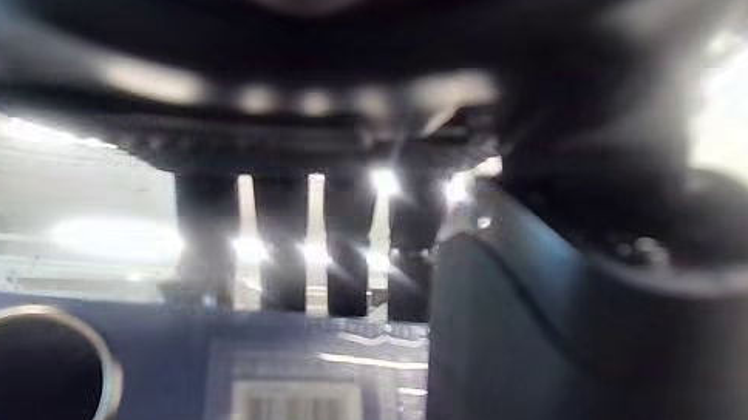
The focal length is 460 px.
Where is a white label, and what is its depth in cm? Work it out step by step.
Pixel: (282, 417)
Edges: (232, 418), (362, 418)
Apparent size = 362 − 232 = 130 px
Physical size ≈ 2.0 cm
Distance from the camera = focal length × physical size / apparent size = 460 × 2.0 / 130 = 7.1 cm
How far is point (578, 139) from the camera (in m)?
0.055
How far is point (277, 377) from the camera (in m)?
0.069
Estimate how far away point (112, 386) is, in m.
0.060
